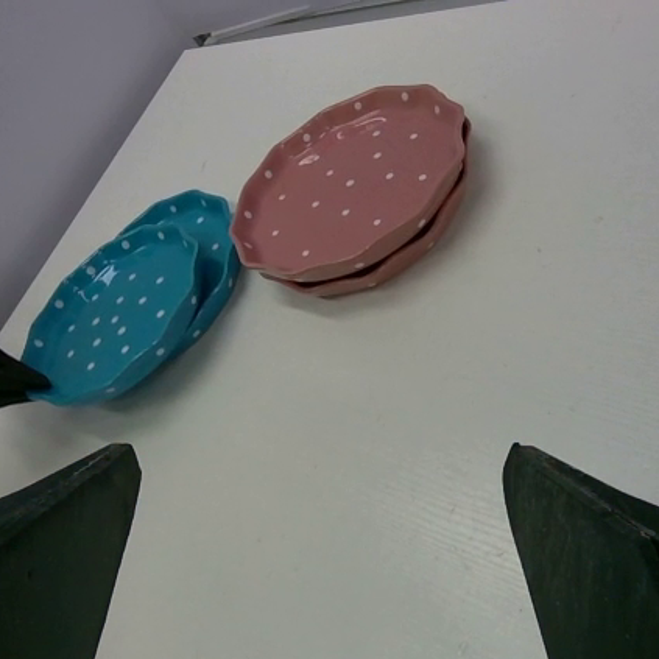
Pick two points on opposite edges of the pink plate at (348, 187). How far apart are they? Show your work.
Real span ≈ 19.0 cm
Opposite edges: (246, 265), (458, 106)
Span in the image = √((458 − 246)² + (265 − 106)²) = 265 px
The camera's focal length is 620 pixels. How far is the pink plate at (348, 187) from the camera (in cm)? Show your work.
Depth = focal length × real span / span in the image = 620 × 19.0 / 265 = 44.5 cm
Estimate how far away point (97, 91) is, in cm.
78.1
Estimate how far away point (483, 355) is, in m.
0.374
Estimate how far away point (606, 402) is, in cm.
32.2
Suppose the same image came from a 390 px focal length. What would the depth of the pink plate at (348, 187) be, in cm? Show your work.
Depth = focal length × real span / span in the image = 390 × 19.0 / 265 = 28.0 cm
